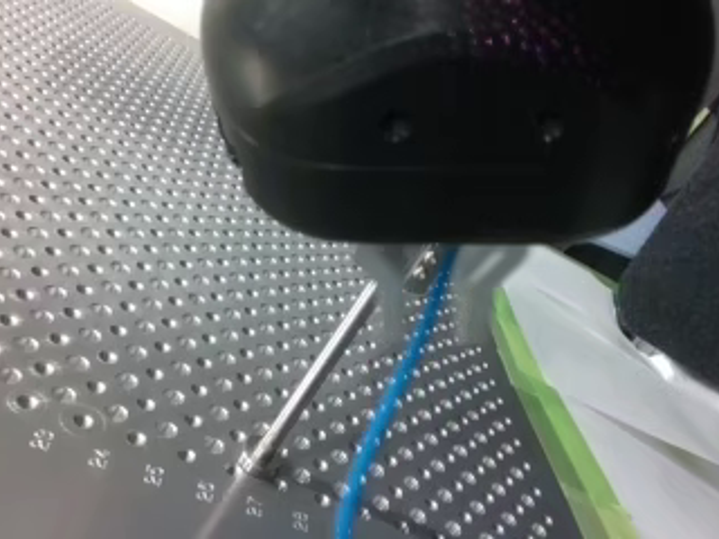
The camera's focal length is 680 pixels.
I'd like the distance from the camera to the spot at [203, 241].
0.415m
Tell me if the spot at [616, 492] is beyond 0.6m from the camera. Return a boolean.
false
Say whether the slim upright metal post at [315, 376] is located less than 0.45m from the camera that shot this. Return a boolean.
true
the depth at the spot at [329, 416]?
0.334m
Is the perforated metal worktop at [68, 225] less than 0.24m out from the lens? Return a boolean.
false
distance the spot at [540, 329] and the perforated metal worktop at [68, 225]
0.427m
Which one's further back, the spot at [46, 311] or the spot at [167, 250]?
the spot at [167, 250]
